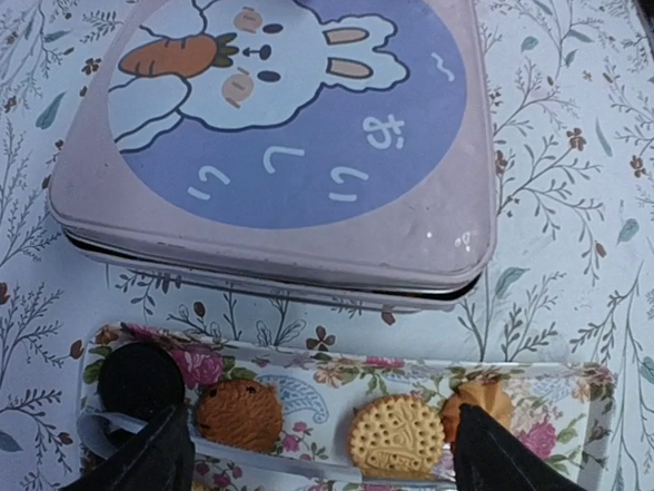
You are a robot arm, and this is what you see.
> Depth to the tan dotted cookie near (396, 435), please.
16.4 centimetres.
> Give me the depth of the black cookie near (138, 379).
16.4 centimetres.
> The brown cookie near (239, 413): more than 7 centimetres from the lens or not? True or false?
True.
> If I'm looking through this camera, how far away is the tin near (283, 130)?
13.9 centimetres.
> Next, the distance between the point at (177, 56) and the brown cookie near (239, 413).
16.8 centimetres.
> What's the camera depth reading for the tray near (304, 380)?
17.9 centimetres.
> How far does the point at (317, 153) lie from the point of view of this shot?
13.7 centimetres.
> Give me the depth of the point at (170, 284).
19.0 centimetres.
